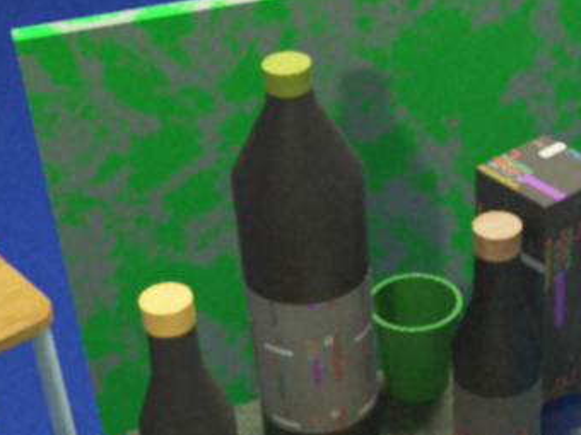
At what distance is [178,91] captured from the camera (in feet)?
4.097

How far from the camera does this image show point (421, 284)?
1095mm

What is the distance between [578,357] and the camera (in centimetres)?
104.0

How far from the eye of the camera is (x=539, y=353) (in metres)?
0.907

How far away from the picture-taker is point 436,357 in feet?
3.474

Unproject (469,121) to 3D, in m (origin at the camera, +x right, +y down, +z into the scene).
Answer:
(0.169, -0.091, 1.341)

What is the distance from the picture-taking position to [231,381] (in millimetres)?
1429

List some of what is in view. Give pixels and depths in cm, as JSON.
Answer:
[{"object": "bottle", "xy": [306, 277], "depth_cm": 93.3}]

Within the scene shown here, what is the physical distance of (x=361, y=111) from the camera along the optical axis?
4.283ft

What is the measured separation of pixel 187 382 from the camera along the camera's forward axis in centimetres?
85.0
